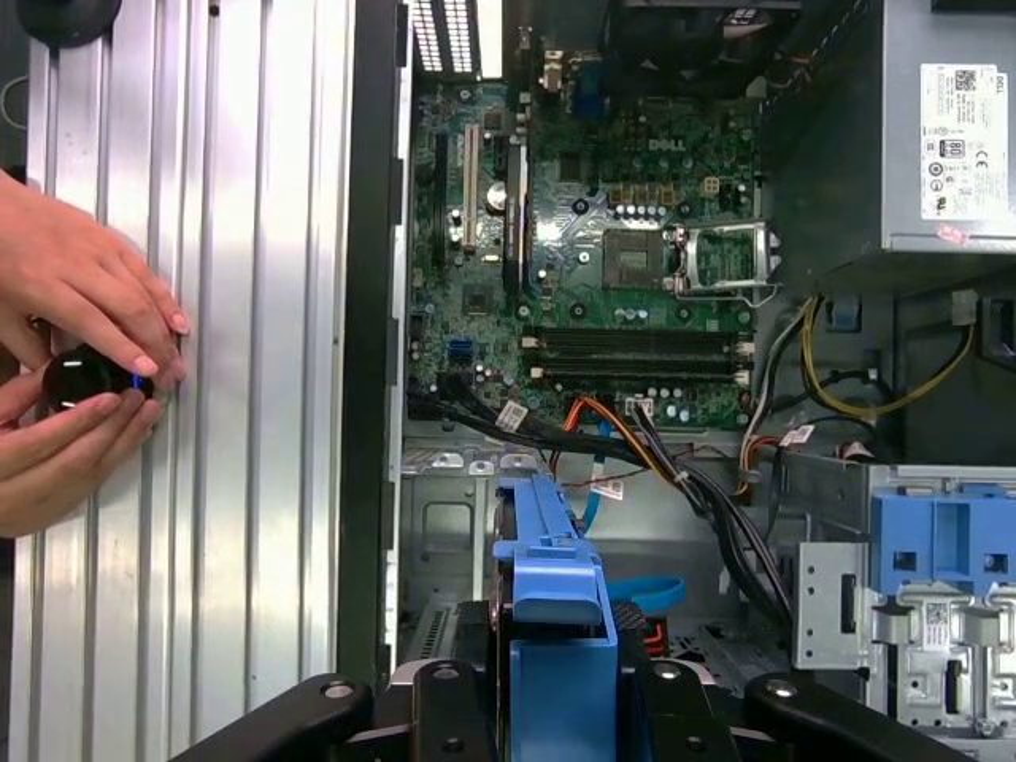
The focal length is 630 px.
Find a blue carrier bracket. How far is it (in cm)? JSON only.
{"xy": [562, 650], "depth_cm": 12.4}
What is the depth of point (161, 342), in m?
0.43
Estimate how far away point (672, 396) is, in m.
0.44
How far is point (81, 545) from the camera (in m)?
0.46
